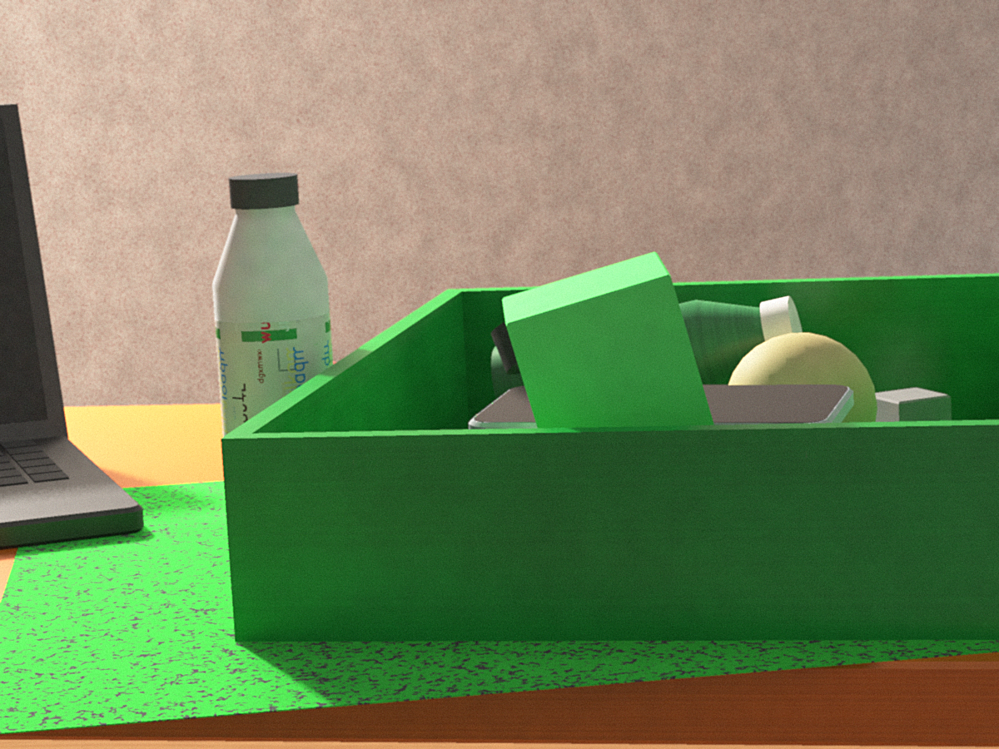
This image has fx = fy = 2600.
Prompt: Tell me the distance between the camera and the spot at (325, 447).
Response: Close to 92 cm.

Prompt: Depth-wise, how much farther is the spot at (419, 275) than the cube at (607, 349)?
Response: Looks like 403 cm.

Prompt: Report the depth value at the spot at (344, 426).
Response: I'd say 107 cm.

Prompt: Depth to the spot at (787, 629), please.
Response: Roughly 90 cm from the viewpoint.

Prompt: Can you tell me whether the spot at (228, 424) or the spot at (559, 434) is closer to the camera?
Response: The spot at (559, 434) is nearer the lens.

